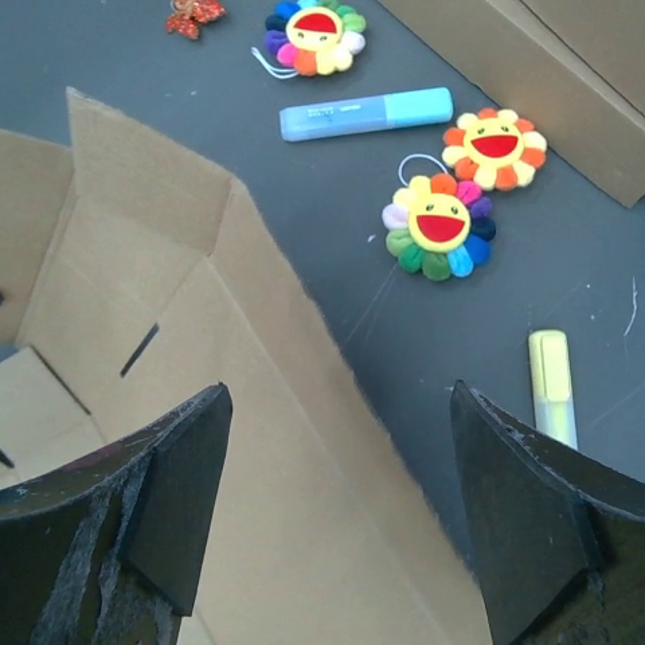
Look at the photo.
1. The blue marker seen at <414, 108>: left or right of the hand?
right
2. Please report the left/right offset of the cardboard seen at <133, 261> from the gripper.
left by 3.8 inches
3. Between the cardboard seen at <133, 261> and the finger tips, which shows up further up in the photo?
the cardboard seen at <133, 261>
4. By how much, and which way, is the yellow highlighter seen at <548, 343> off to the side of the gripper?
right by 5.0 inches
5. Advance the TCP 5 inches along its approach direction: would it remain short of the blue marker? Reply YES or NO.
YES
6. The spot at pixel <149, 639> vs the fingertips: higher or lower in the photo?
lower
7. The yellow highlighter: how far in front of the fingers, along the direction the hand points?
about 4.8 inches
